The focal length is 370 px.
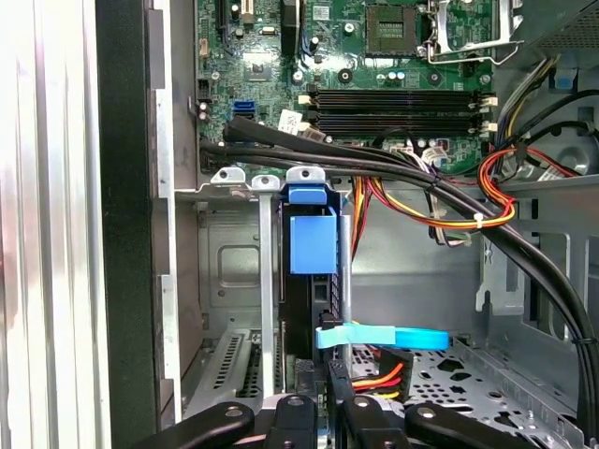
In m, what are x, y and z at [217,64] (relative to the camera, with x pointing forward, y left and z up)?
(0.297, 0.066, 0.133)

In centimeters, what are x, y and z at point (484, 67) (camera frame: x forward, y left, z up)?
(30.7, -15.5, 13.5)

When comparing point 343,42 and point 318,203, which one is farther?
point 343,42

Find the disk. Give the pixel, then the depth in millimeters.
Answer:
[311, 282], 171 millimeters

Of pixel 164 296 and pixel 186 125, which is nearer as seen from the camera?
pixel 164 296

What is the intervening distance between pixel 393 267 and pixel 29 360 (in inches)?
12.98

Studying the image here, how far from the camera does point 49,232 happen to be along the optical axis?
314 mm

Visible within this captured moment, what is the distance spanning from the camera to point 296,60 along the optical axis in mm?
300

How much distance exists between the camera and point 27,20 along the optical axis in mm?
304

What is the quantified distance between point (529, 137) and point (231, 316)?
0.294 metres

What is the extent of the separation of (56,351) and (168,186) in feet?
0.859

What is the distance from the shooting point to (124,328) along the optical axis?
147mm

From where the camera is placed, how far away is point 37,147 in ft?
1.015

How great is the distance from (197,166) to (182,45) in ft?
0.292

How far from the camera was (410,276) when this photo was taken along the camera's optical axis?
0.331m

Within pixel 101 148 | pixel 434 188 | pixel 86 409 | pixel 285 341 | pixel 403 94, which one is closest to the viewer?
pixel 101 148

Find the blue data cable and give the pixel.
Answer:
(394, 337)

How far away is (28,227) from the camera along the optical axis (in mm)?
312

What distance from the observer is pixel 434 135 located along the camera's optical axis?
30.4cm
